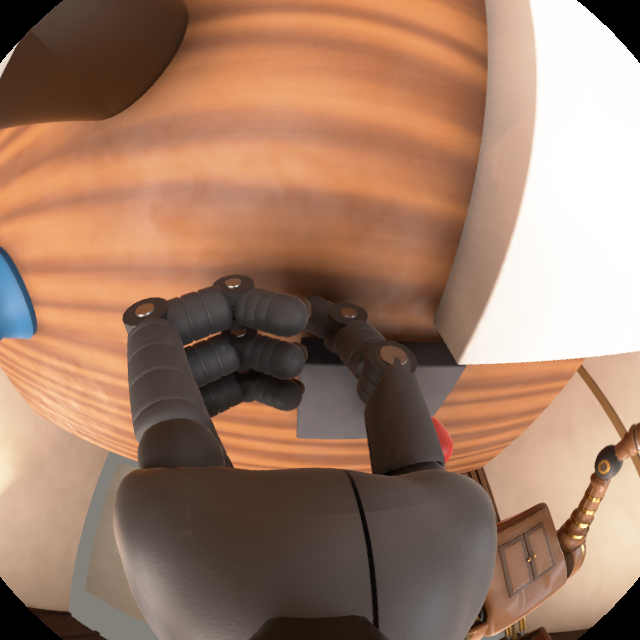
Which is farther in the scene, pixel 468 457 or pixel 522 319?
pixel 468 457

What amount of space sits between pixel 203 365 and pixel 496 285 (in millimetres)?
129

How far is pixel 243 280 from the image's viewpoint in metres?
0.090

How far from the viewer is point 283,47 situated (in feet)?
0.201

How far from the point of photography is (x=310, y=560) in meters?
0.019

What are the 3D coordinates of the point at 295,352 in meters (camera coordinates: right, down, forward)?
(-0.010, 0.013, 0.097)

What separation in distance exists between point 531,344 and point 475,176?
105mm

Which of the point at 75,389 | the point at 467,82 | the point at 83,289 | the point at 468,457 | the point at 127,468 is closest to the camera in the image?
the point at 467,82

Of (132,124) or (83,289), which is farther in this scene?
(83,289)

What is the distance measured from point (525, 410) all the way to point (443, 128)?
356mm

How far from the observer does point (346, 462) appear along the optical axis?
276mm

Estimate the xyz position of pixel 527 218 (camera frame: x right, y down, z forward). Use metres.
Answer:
(0.087, -0.043, 0.072)

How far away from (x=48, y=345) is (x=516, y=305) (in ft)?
1.378

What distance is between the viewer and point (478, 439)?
0.276m

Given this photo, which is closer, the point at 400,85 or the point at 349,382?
the point at 400,85

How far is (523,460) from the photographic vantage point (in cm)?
157.3

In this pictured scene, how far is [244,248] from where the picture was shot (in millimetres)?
121

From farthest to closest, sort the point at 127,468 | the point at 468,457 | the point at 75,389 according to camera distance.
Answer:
the point at 127,468, the point at 468,457, the point at 75,389

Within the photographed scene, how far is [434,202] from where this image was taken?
108 millimetres

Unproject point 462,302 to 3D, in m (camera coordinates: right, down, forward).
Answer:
(0.077, -0.009, 0.118)

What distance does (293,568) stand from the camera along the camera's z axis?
0.018 meters

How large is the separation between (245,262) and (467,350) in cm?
12.6

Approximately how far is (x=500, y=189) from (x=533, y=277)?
45mm
